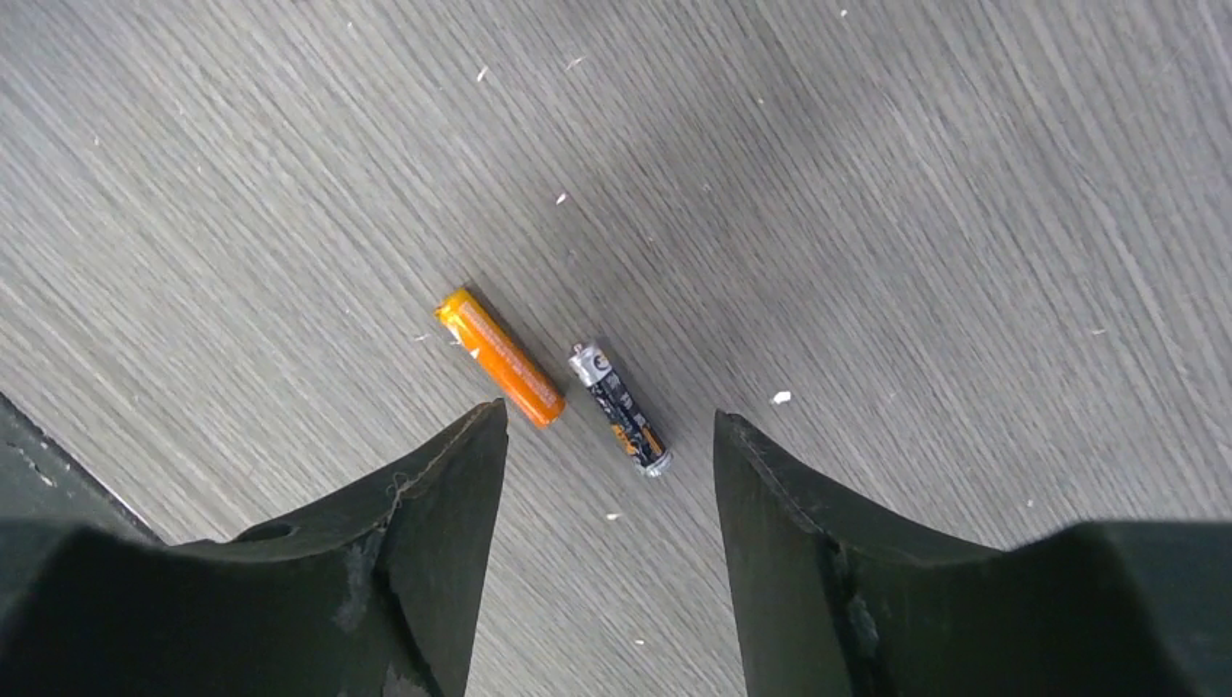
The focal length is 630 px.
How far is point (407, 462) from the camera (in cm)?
10.5
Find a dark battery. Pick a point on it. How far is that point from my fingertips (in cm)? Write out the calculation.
Where the fingertips would meet: pixel (606, 422), depth ≈ 14.9 cm
Dark battery: pixel (587, 362), depth ≈ 16.9 cm
Forward = object depth - fingertip depth = 16.9 - 14.9 = 2.0 cm
Right of the fingertips ≈ -0.5 cm
Down from the fingertips ≈ -1.4 cm
Straight-line distance = √(forward² + right² + down²) = √(2.0² + (-0.5)² + (-1.4)²) = 2.5 cm
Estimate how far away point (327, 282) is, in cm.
17.0
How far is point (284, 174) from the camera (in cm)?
16.1
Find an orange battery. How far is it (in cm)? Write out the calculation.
Location: (464, 315)
Edge pixels: (447, 297), (555, 418)
Apparent size = √((555 - 447)² + (418 - 297)²) = 162 px
Real size ≈ 4.4 cm
Depth = focal length × real size / apparent size = 630 × 4.4 / 162 = 17.1 cm
